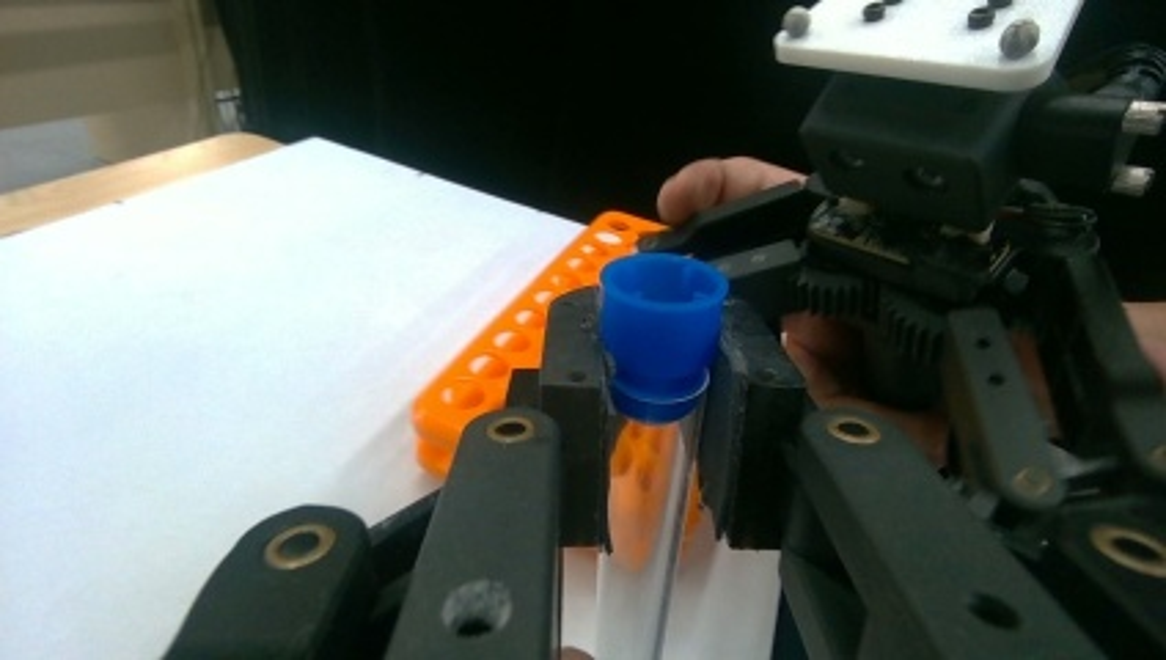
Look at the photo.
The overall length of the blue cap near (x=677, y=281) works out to 2.7cm.
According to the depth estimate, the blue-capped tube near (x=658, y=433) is 9.1cm from the camera.
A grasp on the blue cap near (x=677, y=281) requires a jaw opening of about 1.7cm.
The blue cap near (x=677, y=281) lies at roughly 9.6cm from the camera.
